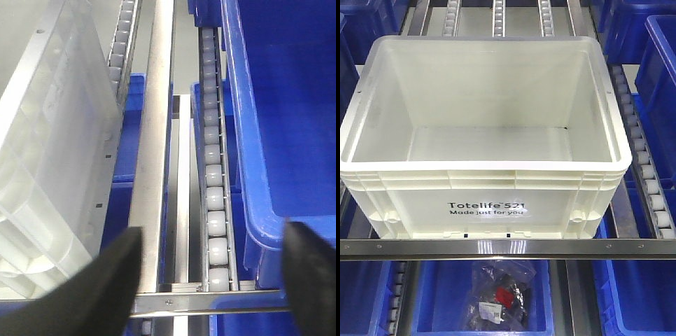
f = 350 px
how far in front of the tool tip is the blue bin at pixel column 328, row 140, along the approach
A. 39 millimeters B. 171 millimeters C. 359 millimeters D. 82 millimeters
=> C
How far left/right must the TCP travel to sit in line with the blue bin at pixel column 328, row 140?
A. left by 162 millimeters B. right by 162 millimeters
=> B
